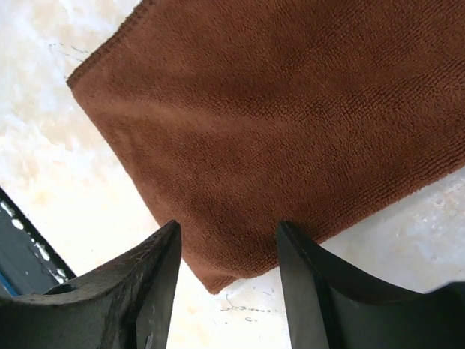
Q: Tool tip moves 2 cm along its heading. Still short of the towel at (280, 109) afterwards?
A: Yes
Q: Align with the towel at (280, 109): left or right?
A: Right
